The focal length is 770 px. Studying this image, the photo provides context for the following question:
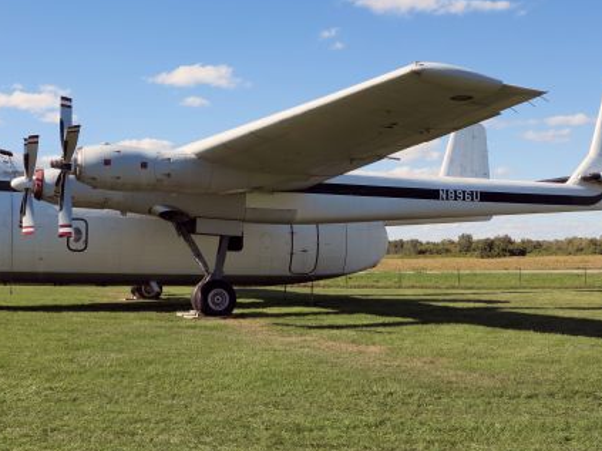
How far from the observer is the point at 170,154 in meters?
16.7

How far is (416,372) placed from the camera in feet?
33.7

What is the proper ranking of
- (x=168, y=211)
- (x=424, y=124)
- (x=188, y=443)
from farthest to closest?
(x=168, y=211), (x=424, y=124), (x=188, y=443)

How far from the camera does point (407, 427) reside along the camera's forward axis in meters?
7.13

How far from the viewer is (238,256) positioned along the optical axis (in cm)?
2158

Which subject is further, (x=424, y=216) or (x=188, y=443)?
(x=424, y=216)

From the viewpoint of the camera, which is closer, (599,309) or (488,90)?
(488,90)

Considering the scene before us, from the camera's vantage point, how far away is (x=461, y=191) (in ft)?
71.7

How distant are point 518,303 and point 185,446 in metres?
19.4

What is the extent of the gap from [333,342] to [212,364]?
12.1 ft

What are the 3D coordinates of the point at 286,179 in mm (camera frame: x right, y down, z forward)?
(-339, -1075, 18138)

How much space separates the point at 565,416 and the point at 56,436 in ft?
15.9

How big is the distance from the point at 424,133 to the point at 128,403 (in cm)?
959

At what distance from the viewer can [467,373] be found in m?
10.2

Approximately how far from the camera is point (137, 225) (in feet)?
66.9

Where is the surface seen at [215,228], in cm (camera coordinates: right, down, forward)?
(-211, 7, 1894)

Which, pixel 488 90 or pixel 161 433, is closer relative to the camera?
pixel 161 433

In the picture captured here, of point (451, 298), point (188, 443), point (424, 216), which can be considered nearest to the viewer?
point (188, 443)

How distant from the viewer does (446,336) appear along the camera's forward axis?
47.3ft

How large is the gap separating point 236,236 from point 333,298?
7790 millimetres

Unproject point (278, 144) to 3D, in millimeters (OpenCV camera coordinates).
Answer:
(-475, -1686, 15963)

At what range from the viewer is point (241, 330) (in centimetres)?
1514

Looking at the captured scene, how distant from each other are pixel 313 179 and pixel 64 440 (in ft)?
42.1
